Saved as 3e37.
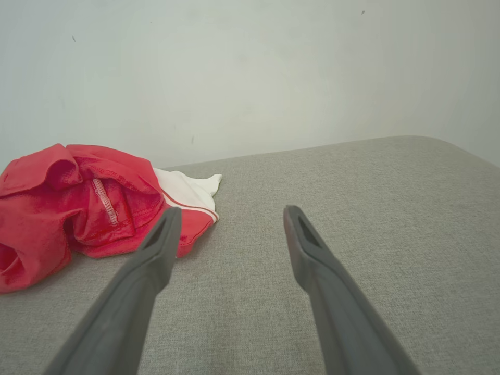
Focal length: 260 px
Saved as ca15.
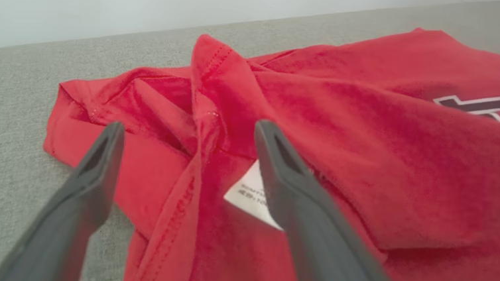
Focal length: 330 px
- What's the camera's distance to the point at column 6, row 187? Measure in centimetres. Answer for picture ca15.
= 16.2
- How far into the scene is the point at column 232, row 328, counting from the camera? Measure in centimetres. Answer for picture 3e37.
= 17.5
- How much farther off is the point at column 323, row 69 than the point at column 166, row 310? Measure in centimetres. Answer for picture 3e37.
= 36.0
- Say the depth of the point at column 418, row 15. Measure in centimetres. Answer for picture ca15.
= 46.6
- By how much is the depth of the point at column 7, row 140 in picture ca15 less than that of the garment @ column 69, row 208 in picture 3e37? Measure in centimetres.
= 4.7
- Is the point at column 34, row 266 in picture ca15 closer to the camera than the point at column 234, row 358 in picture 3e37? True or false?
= true
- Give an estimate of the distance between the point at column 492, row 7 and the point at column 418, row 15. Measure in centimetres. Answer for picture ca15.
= 16.5
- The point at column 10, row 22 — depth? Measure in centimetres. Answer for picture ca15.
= 40.1
